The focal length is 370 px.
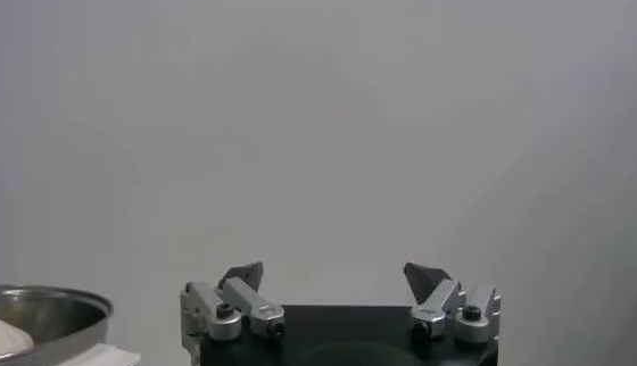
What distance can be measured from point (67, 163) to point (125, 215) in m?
0.153

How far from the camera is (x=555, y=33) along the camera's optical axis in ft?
1.960

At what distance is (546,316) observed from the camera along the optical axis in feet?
1.834

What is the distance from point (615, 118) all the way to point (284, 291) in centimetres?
59.3

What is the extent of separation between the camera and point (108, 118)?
683 millimetres

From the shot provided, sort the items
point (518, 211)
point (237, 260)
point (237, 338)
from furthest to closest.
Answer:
point (237, 260) → point (518, 211) → point (237, 338)

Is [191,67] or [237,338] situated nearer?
[237,338]

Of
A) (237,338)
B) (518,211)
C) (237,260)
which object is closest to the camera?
(237,338)

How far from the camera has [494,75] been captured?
607 millimetres

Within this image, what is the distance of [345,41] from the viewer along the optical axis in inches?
25.48

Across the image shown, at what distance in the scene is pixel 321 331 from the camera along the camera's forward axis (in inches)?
5.85

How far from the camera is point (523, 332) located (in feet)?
1.842

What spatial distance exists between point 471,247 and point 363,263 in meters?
0.172

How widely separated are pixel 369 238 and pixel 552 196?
0.954ft

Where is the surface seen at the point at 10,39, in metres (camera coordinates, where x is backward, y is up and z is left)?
(-0.718, 0.279, 0.599)

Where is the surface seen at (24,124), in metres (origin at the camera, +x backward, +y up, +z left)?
(-0.697, 0.110, 0.556)

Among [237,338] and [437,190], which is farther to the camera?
[437,190]

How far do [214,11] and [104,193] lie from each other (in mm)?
389

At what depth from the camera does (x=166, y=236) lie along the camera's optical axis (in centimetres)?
65.1

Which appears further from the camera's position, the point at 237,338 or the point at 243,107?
the point at 243,107

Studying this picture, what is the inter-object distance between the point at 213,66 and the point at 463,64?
43.6 centimetres

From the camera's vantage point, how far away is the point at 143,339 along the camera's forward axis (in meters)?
0.634

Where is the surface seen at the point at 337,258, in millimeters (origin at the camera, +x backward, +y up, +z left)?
(-615, -125, -31)
